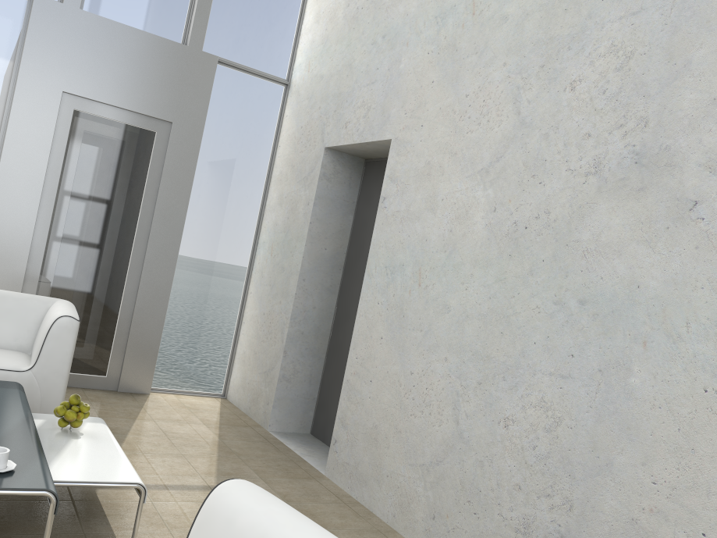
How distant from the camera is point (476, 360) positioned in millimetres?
3264

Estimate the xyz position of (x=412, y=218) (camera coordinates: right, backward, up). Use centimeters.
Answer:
(30, -392, 29)

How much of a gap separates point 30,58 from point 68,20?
0.39 meters

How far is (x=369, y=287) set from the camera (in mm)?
4174

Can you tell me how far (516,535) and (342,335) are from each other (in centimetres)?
238

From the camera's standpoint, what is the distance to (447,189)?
12.1ft

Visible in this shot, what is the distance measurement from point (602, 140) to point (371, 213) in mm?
2327

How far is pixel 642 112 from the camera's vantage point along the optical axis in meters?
2.70

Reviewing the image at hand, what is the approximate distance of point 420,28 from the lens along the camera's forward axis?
13.8 feet

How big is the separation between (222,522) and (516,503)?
171cm

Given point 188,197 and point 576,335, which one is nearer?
point 576,335

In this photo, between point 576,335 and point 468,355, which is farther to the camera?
point 468,355

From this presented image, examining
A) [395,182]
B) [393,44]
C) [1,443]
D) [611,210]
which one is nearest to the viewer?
[1,443]

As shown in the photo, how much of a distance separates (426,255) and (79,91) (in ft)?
9.52

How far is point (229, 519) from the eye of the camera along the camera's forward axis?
1.55 metres

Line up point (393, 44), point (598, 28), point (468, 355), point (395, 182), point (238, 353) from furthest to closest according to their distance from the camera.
point (238, 353) > point (393, 44) > point (395, 182) > point (468, 355) > point (598, 28)

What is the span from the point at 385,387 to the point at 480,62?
1.82 meters

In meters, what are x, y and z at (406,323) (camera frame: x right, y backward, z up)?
(0.26, -3.79, -0.30)

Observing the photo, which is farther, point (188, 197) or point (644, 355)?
point (188, 197)

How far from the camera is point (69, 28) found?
4840 millimetres

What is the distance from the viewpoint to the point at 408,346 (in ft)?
12.3

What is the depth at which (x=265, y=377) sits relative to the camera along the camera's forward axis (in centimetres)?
520

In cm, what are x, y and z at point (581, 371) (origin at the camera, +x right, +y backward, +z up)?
(88, -274, -40)
